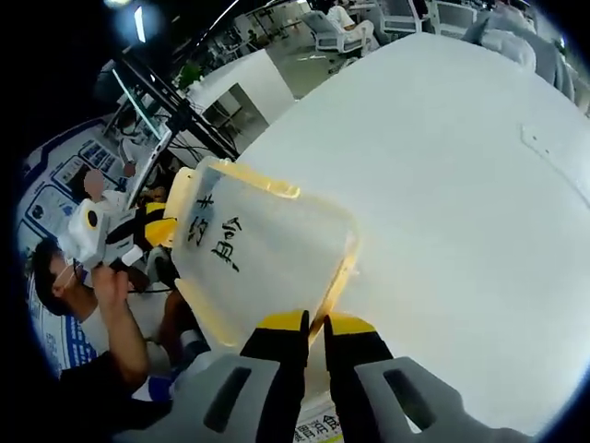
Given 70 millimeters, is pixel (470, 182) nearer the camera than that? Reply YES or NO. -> NO
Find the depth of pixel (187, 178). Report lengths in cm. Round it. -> The estimated depth of pixel (187, 178) from the camera is 22 centimeters.
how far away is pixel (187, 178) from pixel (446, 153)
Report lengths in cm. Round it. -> The straight-line distance between pixel (446, 153) and pixel (187, 178) is 35 centimeters.
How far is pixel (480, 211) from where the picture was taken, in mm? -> Looking through the camera, pixel (480, 211) is about 159 millimeters away.
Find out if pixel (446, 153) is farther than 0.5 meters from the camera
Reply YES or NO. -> NO
